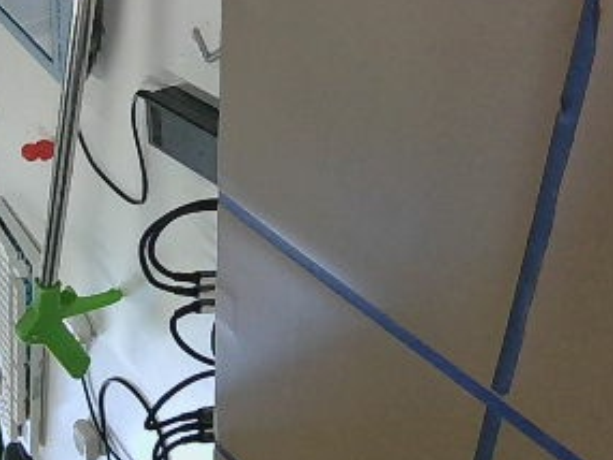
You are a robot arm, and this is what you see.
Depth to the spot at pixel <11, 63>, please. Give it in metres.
Looks like 1.039 metres.
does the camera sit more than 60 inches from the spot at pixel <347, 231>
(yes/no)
no
